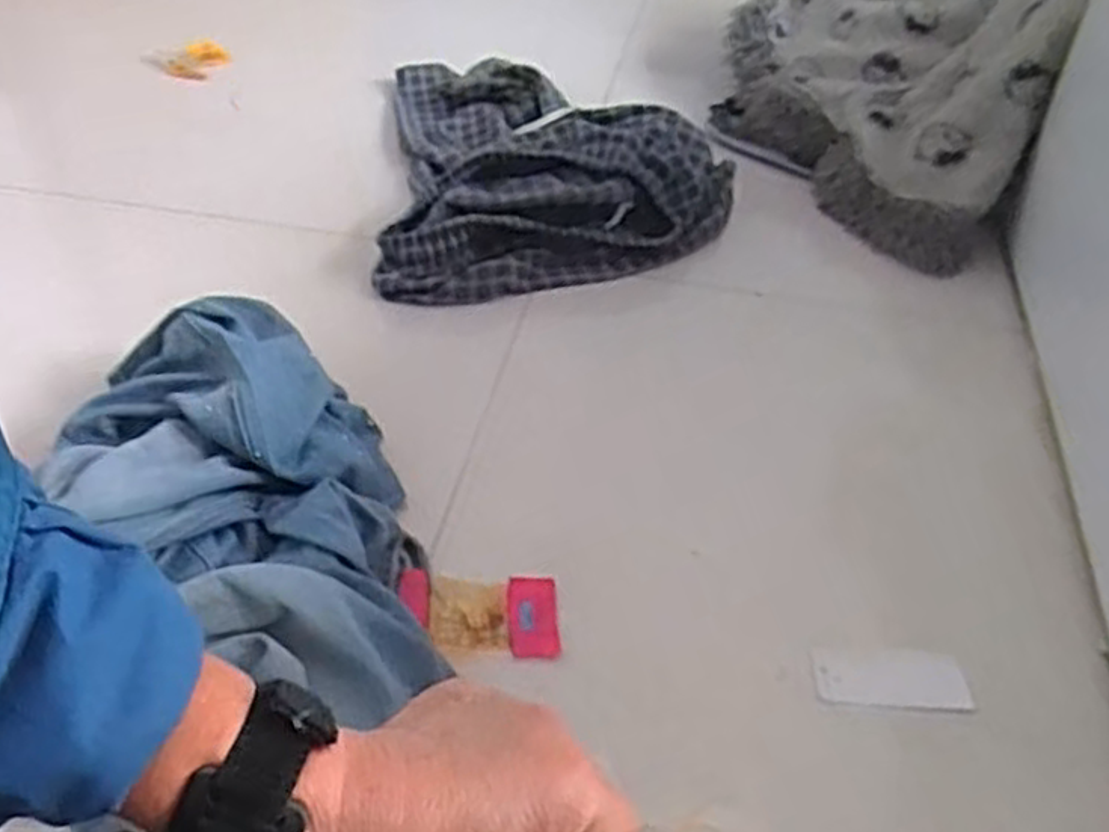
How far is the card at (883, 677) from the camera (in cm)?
69.1
